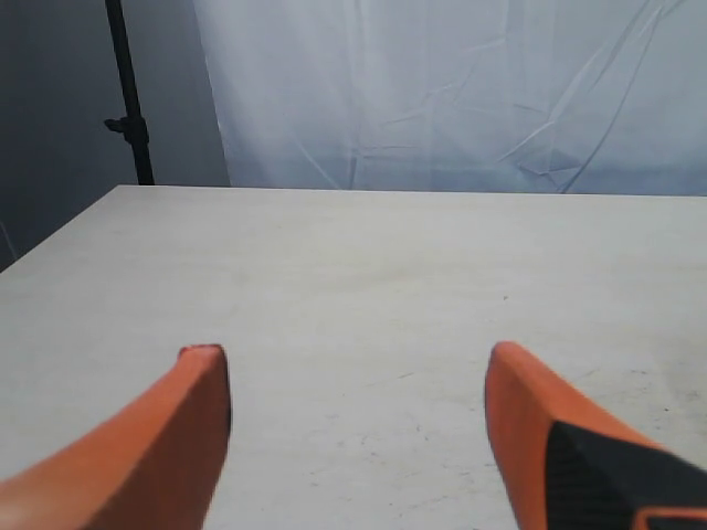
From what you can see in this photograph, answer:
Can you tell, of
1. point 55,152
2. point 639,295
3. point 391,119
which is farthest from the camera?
point 55,152

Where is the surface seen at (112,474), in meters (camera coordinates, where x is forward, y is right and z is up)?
(0.071, -0.031, -0.030)

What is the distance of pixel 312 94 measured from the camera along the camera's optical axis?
76.0cm

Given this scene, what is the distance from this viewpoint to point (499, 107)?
72.1 centimetres

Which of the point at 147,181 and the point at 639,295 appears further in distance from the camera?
the point at 147,181

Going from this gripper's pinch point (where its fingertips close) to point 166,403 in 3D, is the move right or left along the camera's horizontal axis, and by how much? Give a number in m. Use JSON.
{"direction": "left", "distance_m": 0.032}

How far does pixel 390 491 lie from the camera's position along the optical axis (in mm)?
327

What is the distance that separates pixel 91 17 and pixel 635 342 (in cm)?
89.5

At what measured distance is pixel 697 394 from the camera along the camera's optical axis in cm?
38.6

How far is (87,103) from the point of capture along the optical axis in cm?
95.4

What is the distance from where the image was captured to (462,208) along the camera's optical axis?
2.210 feet

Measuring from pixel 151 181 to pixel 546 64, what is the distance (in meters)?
0.596

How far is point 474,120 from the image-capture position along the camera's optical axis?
0.735m

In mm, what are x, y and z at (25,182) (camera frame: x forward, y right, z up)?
(1066, -633, 111)

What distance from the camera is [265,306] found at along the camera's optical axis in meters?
0.500

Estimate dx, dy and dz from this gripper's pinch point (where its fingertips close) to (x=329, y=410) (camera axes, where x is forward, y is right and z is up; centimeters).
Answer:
(26.6, -1.8, -8.9)

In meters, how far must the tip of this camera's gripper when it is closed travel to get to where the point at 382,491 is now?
0.239

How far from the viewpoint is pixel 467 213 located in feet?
2.157

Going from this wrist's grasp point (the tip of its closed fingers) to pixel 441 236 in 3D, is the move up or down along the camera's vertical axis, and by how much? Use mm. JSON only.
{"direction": "up", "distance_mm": 35}

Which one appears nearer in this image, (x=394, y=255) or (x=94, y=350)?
(x=94, y=350)

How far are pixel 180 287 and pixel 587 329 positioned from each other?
1.223 ft

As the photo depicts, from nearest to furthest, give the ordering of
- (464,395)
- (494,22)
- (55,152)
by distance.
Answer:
(464,395)
(494,22)
(55,152)

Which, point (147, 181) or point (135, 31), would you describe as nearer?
point (135, 31)

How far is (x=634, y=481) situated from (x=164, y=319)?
0.468m

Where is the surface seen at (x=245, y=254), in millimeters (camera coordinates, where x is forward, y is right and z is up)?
(589, -115, -16)

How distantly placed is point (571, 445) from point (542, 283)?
1.525 ft

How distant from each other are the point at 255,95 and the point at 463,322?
47.5cm
